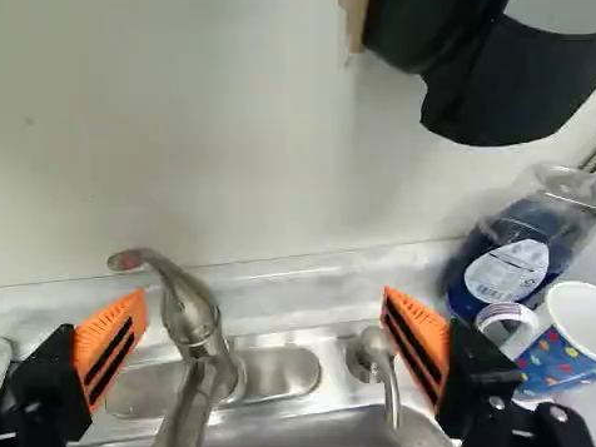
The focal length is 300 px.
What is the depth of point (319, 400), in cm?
36.0
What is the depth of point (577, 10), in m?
0.121
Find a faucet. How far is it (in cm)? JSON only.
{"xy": [189, 311], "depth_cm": 24.1}
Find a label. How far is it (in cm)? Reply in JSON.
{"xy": [506, 273], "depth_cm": 32.1}
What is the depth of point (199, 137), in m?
0.250
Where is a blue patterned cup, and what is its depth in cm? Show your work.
Location: (584, 336)
Edges: (550, 289), (580, 383)
Size in pixels = √((580 - 550)² + (383 - 289)²) = 99 px
True size ≈ 9.1 cm
Distance = focal length · true size / size in pixels = 300 · 9.1 / 99 = 27.6 cm
